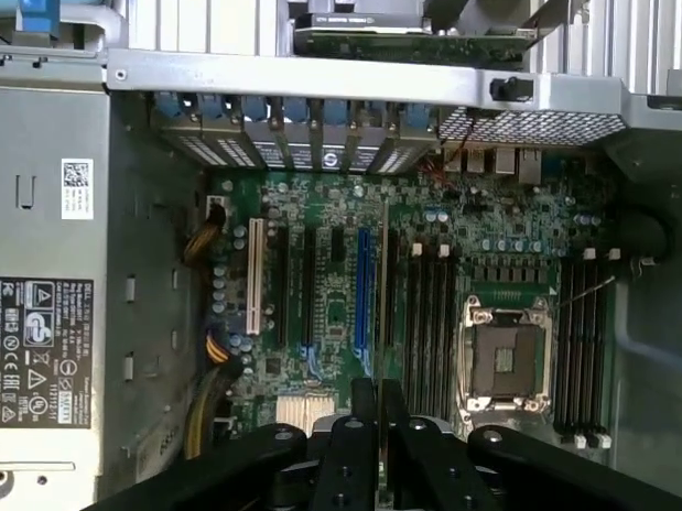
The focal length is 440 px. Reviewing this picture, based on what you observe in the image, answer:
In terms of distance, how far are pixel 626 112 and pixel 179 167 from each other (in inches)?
9.75

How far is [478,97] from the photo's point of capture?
18.9 centimetres

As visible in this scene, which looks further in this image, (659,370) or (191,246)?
(659,370)

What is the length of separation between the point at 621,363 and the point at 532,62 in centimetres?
25.9

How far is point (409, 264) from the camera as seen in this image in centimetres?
33.8

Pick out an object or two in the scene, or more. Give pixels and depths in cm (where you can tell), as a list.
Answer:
- ram [383, 287]
- socket [502, 358]: 34.3 cm

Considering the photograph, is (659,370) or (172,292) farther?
(659,370)

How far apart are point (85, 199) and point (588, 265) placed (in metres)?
0.347

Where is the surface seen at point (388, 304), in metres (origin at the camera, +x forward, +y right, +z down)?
(0.332, 0.036, 0.038)

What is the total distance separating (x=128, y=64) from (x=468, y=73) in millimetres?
144

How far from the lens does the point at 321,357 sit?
33.8 cm

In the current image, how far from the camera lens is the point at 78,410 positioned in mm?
185

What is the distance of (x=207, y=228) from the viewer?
265mm

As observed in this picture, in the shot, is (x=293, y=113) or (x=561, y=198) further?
(x=561, y=198)

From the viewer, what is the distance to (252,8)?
0.349 meters

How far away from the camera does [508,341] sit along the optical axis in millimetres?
342

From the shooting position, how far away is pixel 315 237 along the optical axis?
32.7 cm

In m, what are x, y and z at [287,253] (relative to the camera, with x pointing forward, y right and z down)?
(0.329, -0.041, -0.001)
